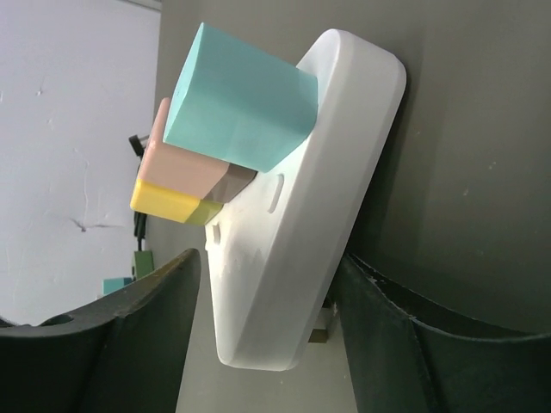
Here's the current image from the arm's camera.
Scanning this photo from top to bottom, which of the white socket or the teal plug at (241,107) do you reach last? the white socket
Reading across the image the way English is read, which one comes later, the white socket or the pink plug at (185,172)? the white socket
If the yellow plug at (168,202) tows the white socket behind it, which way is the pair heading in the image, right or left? left
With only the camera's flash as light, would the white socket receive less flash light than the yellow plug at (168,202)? no
